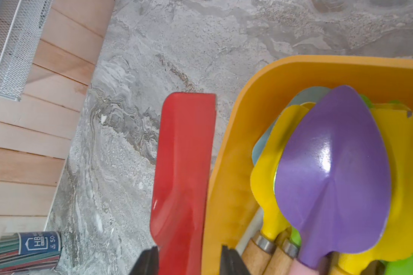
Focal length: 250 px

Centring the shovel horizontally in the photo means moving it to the left.
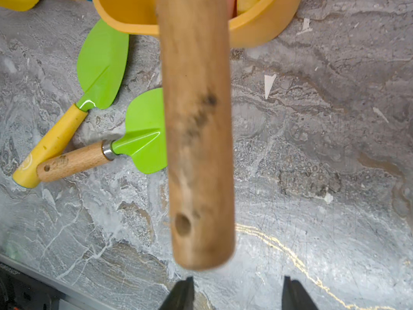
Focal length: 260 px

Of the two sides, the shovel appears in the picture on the left.
